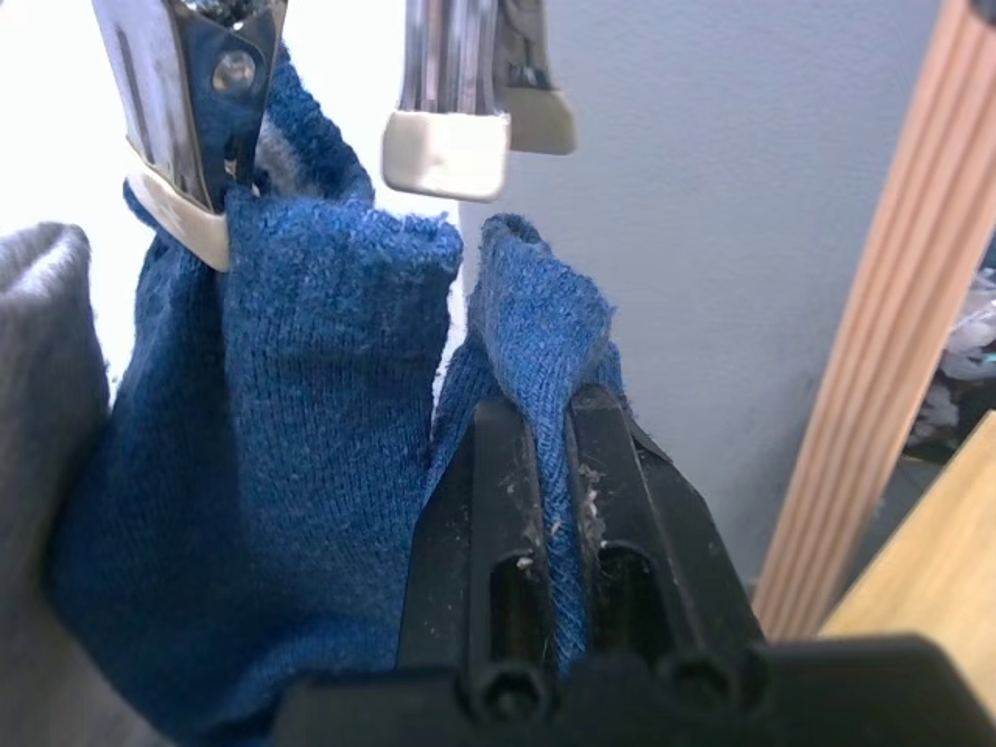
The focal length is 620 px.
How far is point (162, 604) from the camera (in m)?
0.114
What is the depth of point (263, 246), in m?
0.088
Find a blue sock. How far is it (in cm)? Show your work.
Position in the image: (229, 559)
Edges: (130, 365), (427, 464)
Span in pixels = √((427 − 130)² + (464 − 365)²) = 313 px
True span ≈ 5.4 cm
Depth = focal length × true span ÷ span in pixels = 620 × 5.4 ÷ 313 = 10.7 cm
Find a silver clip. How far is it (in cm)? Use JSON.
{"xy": [192, 61], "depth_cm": 8.1}
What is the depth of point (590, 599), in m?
0.064
